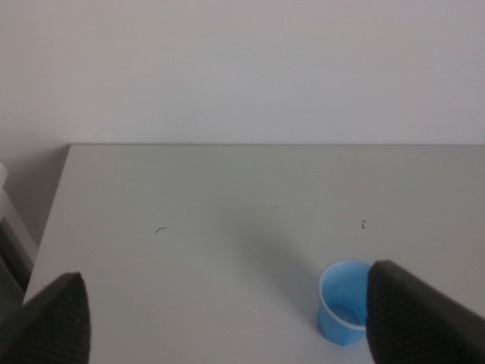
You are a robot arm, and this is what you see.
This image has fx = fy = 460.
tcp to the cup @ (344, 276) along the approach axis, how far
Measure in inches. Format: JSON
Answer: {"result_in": 11.7}
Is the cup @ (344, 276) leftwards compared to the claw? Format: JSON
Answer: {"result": false}
